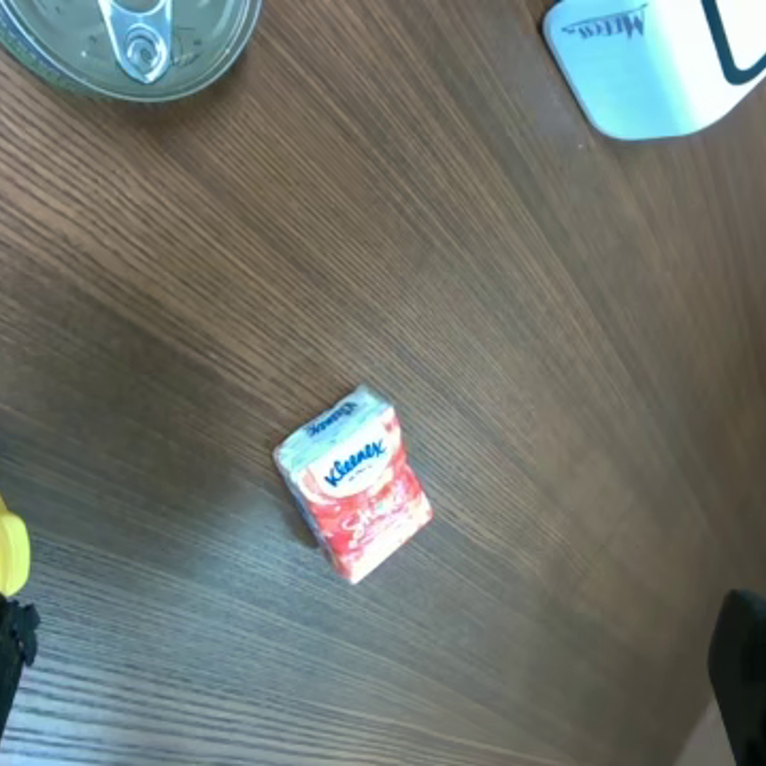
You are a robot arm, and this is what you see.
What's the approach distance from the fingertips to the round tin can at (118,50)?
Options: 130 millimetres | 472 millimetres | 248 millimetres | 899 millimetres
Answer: 130 millimetres
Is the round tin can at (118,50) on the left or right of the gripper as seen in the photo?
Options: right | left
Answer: left
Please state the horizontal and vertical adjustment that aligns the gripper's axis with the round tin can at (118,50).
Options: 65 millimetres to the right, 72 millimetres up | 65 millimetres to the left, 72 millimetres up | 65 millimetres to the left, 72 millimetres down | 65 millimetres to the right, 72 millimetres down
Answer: 65 millimetres to the left, 72 millimetres up
